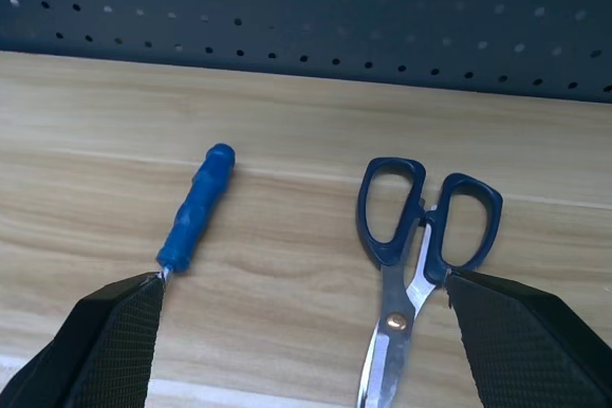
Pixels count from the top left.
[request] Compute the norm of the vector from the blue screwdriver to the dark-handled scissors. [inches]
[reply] Approximately 5.1 in
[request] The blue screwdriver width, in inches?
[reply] Approximately 0.7 in
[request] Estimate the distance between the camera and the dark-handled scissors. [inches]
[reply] Approximately 9.2 in
